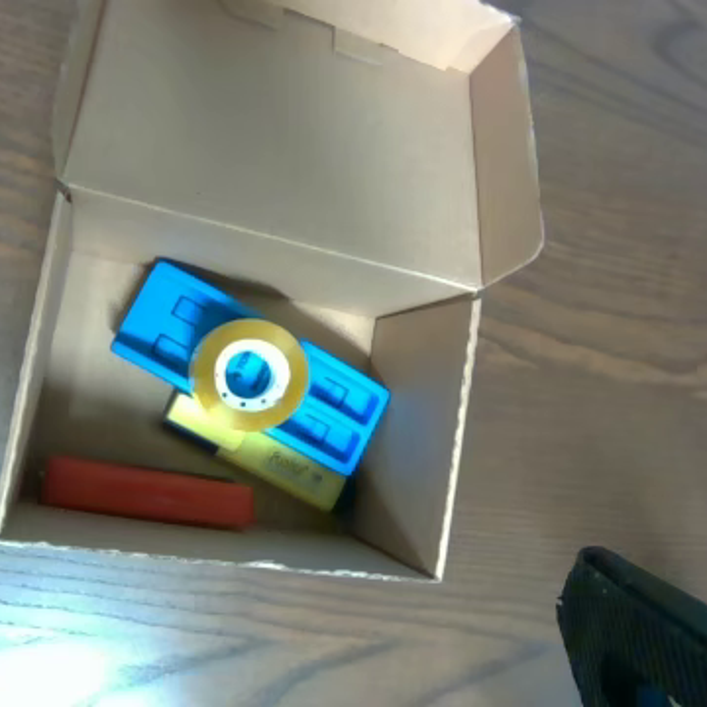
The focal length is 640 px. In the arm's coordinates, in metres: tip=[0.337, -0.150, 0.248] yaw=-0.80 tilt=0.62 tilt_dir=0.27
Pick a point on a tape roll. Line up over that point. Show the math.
Tape roll: at (250, 366)
Going straight down, the gripper lands at: (104, 452)
Offset right in the picture: about 0.063 m
Offset up in the picture: about 0.045 m
Picture right, in the arm's axes = (cos(yaw), sin(yaw)) = (cos(-0.80), sin(-0.80)) = (0.697, -0.717)
Picture up, in the arm's axes = (-sin(yaw), cos(yaw)) = (0.717, 0.697)
Move = offset right * picture right + offset up * picture up = 0.063 * (0.697, -0.717) + 0.045 * (0.717, 0.697) = (0.076, -0.014) m
Goal = tip + move = (0.337, -0.150) + (0.076, -0.014) = (0.413, -0.164) m
Length of the move = sqrt(0.076^2 + (-0.014)^2) = 0.077 m
Lined up already (within 0.02 m)? 0.077 >= 0.02, so no
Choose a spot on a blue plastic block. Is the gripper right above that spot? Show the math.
Blue plastic block: at (181, 307)
Going straight down, the gripper lands at: (104, 452)
Offset right in the picture: about 0.034 m
Offset up in the picture: about 0.075 m
Picture right, in the arm's axes = (cos(yaw), sin(yaw)) = (cos(-0.80), sin(-0.80)) = (0.697, -0.717)
Picture up, in the arm's axes = (-sin(yaw), cos(yaw)) = (0.717, 0.697)
Move = offset right * picture right + offset up * picture up = 0.034 * (0.697, -0.717) + 0.075 * (0.717, 0.697) = (0.077, 0.028) m
Goal = tip + move = (0.337, -0.150) + (0.077, 0.028) = (0.414, -0.122) m
Length of the move = sqrt(0.077^2 + 0.028^2) = 0.082 m
Lined up (within 0.02 m)? 0.082 >= 0.02, so no
